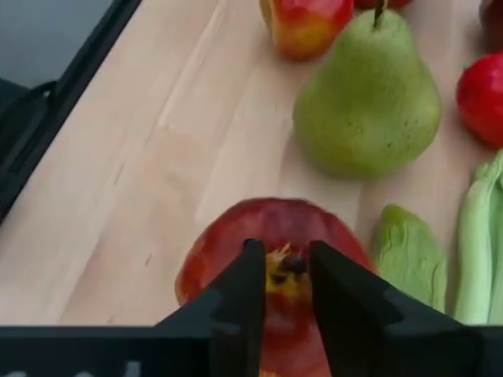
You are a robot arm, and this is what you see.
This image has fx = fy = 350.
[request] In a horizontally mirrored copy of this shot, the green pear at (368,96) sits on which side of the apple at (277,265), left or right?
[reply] Left
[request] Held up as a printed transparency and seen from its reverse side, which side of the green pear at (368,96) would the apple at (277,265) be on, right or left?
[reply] Right
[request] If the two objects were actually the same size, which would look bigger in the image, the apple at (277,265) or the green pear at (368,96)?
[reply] The apple
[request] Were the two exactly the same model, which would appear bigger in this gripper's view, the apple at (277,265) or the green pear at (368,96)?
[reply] The apple
